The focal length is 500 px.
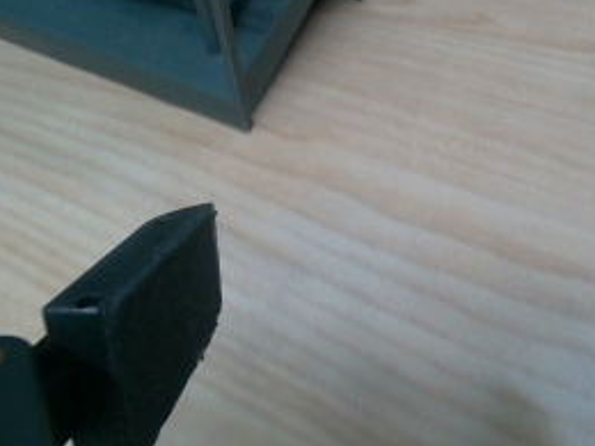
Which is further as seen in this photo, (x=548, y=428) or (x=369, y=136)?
(x=369, y=136)

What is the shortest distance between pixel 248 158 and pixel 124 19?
7.5 cm

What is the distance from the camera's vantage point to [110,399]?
0.221 feet

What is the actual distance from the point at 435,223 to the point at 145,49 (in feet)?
0.394

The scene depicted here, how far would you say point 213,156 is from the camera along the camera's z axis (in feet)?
0.566

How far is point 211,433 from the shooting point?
0.399 feet

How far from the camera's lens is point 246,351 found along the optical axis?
0.132 m

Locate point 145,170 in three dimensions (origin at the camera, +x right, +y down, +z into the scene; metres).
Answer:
(-0.049, -0.018, 0.172)

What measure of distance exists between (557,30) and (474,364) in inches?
5.92

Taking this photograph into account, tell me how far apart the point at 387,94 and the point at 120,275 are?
0.441 feet

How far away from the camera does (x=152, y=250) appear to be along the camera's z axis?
77 mm

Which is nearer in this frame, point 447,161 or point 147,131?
point 447,161

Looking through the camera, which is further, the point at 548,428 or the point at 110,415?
the point at 548,428

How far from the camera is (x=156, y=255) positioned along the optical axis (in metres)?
0.075

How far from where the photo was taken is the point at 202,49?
0.178 metres

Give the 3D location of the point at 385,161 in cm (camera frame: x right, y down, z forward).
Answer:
(2.9, -2.0, 16.2)

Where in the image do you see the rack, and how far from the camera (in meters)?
(229,40), 0.151 meters

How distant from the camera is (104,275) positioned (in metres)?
0.072
